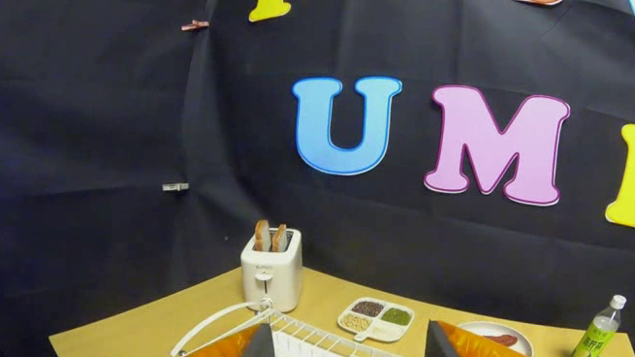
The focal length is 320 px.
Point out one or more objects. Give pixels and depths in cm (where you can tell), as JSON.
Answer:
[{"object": "white toaster", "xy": [270, 269], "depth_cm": 62.1}, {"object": "green bottle", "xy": [593, 336], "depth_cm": 33.4}, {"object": "small plate", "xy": [501, 338]}]

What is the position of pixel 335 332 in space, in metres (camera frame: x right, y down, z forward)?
(0.032, 0.371, 0.598)

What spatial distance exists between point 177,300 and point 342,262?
1.612 ft

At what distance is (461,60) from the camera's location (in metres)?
0.70

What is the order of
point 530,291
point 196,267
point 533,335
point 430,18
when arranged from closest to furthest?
point 533,335 → point 530,291 → point 430,18 → point 196,267

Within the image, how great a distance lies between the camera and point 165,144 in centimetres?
103.9

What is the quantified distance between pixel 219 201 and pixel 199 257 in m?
0.27

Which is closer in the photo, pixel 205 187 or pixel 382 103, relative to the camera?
pixel 382 103

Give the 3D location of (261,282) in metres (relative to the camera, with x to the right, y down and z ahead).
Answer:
(-0.122, 0.246, 0.624)

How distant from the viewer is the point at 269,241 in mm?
716

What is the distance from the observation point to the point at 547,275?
62.0cm

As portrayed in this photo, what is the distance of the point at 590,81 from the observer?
1.744 feet

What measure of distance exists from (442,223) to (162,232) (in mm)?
937

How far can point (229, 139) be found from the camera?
109.9 cm

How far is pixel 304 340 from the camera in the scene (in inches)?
22.02

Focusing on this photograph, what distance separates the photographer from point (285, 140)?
38.42 inches

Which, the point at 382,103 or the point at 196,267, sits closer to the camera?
the point at 382,103

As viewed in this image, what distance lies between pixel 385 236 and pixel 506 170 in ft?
1.26
